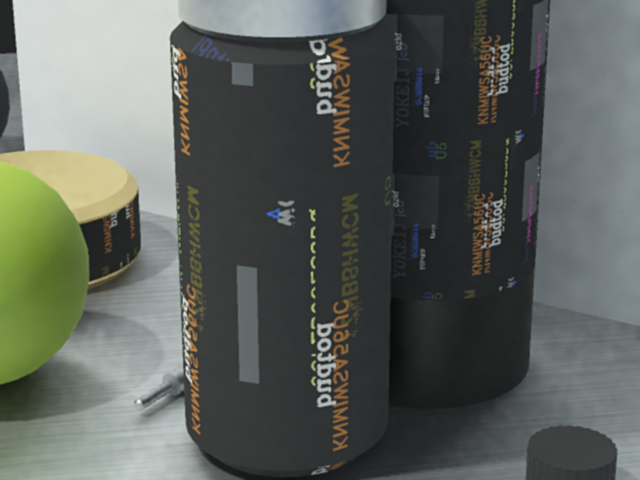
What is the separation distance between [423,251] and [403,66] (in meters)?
0.06

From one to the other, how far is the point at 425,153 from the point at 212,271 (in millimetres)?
80

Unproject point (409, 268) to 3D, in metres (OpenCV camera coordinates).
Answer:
(0.029, 0.009, 0.486)

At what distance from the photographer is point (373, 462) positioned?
473 millimetres

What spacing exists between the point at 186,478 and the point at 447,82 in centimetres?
14.6

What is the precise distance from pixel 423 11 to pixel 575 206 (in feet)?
0.45

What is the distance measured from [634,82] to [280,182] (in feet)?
0.56

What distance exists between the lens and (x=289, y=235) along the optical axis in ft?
1.40

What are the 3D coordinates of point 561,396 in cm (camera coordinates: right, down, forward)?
(8.2, 5.3, 51.3)

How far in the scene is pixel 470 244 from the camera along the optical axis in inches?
19.07

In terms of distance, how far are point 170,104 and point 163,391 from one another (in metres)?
0.18

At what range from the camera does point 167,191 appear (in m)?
0.66

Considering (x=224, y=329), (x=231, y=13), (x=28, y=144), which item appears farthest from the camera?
(x=28, y=144)

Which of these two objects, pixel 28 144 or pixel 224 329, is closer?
pixel 224 329

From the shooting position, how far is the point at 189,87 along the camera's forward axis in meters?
0.42

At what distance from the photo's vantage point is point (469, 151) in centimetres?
47.2

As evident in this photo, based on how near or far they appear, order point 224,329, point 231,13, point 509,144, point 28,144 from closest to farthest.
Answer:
1. point 231,13
2. point 224,329
3. point 509,144
4. point 28,144

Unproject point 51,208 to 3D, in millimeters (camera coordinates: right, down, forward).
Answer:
(-90, -11, 502)

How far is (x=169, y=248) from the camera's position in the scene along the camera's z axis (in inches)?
24.99

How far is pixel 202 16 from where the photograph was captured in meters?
0.41

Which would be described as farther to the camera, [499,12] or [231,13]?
[499,12]

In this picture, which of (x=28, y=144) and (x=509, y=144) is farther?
(x=28, y=144)

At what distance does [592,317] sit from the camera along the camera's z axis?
571mm
